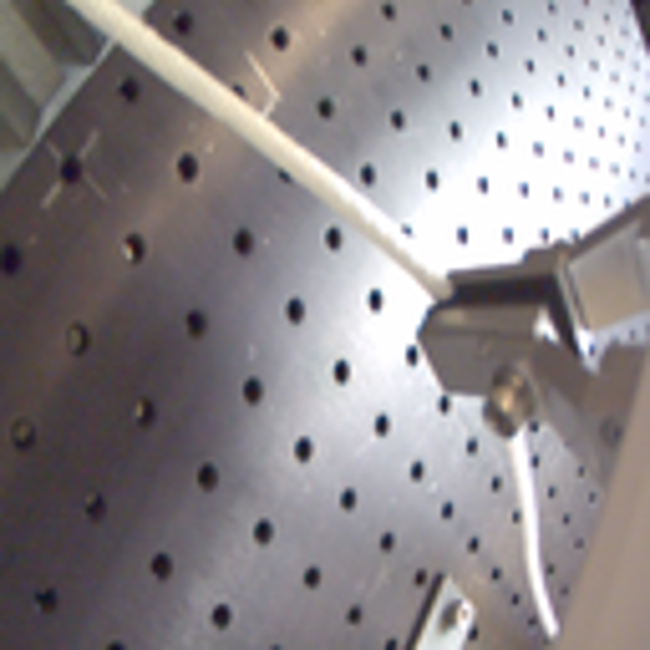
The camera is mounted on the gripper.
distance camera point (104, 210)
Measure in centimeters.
13.5 cm
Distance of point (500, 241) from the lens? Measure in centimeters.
23.8 cm
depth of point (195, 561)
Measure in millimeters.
151 mm
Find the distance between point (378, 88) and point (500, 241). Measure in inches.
3.3 in
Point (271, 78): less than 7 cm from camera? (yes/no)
no
